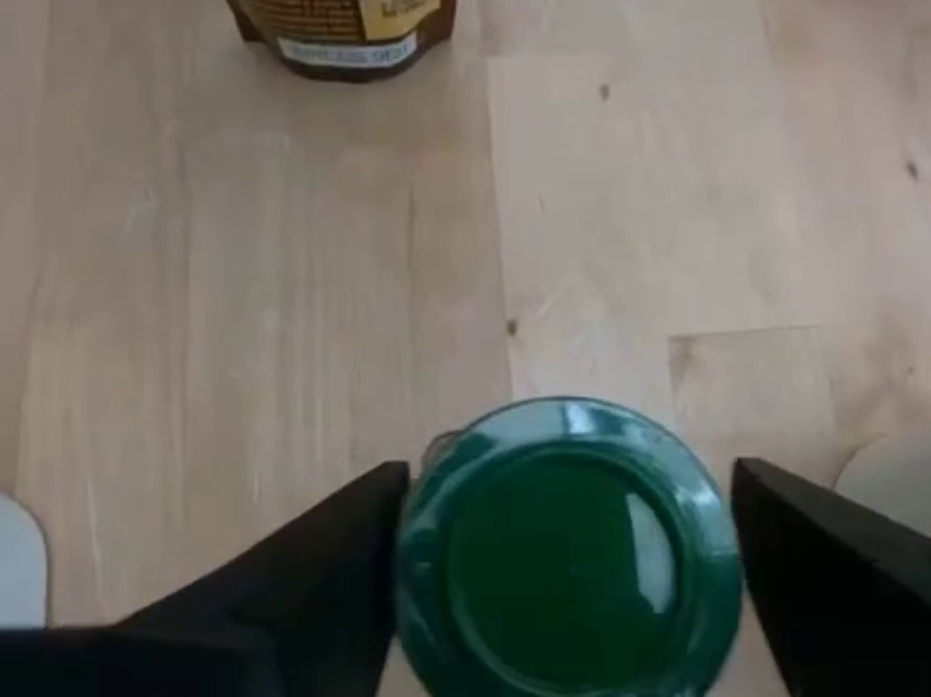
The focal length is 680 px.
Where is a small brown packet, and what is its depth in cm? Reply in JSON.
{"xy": [341, 34], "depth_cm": 19.6}
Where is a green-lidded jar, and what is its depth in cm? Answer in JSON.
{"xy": [570, 559], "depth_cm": 8.3}
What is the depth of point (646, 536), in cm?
8.3
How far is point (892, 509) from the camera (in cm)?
15.7
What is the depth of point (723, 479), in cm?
19.3
